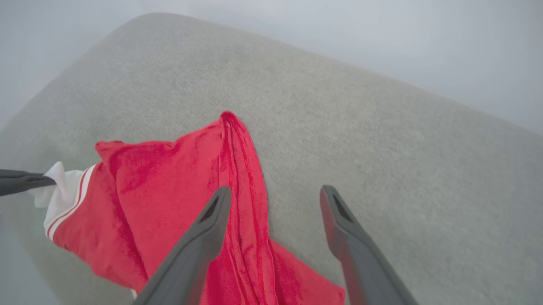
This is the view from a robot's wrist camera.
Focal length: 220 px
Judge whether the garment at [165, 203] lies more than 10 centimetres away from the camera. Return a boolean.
True

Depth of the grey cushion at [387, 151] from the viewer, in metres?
0.262

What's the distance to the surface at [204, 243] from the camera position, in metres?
0.076

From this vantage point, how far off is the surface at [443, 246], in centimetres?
20.9

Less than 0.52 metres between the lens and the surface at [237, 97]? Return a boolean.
True

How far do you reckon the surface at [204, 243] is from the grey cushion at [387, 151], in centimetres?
24.8

